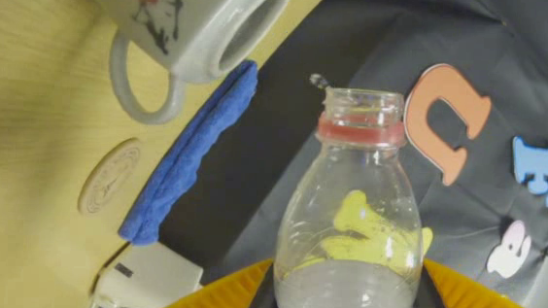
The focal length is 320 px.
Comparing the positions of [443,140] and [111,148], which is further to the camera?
[443,140]

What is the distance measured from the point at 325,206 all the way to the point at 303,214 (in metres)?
0.010

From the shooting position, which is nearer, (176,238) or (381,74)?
(176,238)

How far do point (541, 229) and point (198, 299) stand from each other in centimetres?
141.9

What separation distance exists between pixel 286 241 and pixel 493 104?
1.042 metres

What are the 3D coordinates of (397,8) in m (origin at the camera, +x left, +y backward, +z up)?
(-0.340, -0.758, 0.480)

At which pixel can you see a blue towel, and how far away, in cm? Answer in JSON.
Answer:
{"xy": [190, 153], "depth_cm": 42.8}

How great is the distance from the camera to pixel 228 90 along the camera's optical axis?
0.484 meters

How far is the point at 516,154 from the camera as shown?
0.875 meters

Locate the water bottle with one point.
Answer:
(347, 253)

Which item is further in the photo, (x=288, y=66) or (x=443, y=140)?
(x=443, y=140)

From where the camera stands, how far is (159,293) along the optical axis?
476 millimetres

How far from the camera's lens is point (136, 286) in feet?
1.473

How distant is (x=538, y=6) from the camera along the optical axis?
0.583 meters

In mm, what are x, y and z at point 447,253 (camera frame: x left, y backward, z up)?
(-489, -779, -354)

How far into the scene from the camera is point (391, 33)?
0.752 m

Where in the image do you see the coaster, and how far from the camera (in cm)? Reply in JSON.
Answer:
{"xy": [109, 177], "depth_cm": 26.5}

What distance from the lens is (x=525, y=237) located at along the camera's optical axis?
88.4cm

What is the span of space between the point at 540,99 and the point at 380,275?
4.396 feet

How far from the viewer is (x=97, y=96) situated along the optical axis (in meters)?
0.187

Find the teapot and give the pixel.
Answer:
(194, 2)
